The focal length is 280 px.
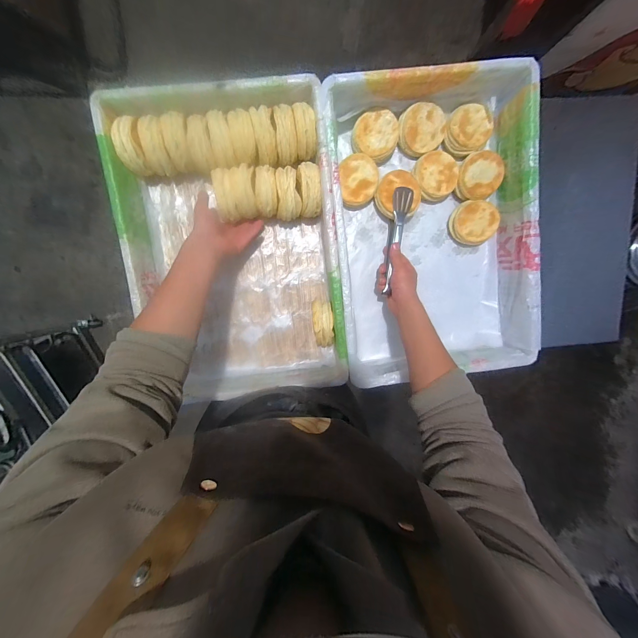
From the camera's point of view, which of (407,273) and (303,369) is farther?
(303,369)

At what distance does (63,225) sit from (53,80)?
24.28 inches

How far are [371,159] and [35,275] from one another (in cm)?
178.1

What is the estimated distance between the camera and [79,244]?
4.787 feet

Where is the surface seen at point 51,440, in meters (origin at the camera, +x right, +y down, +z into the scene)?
(-0.255, 0.116, 0.269)

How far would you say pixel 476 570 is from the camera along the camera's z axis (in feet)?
0.723

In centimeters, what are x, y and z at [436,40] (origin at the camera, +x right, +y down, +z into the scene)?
(56.6, -134.8, 136.3)

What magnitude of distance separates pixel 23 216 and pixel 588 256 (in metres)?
2.290

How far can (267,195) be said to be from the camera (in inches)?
21.71

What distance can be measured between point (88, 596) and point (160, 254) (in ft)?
2.001

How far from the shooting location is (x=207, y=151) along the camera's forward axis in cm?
54.3

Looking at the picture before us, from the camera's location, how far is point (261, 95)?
518mm

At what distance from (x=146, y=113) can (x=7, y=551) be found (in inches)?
25.22

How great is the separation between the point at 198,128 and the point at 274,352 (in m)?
0.483

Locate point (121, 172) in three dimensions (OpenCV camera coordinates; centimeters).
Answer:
(-37.3, -27.7, 53.2)

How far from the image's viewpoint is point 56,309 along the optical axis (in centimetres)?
147.0

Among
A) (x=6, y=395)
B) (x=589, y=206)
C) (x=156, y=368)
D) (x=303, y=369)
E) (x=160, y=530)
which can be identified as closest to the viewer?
(x=160, y=530)

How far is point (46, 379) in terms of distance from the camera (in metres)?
1.171

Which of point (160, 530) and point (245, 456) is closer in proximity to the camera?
point (160, 530)

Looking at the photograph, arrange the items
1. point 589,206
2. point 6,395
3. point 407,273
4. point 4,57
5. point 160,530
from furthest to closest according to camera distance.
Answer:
point 4,57 > point 6,395 > point 589,206 > point 407,273 > point 160,530

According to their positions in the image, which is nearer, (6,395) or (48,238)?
(6,395)

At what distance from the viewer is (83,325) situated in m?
1.440

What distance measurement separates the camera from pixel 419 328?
1.754 feet
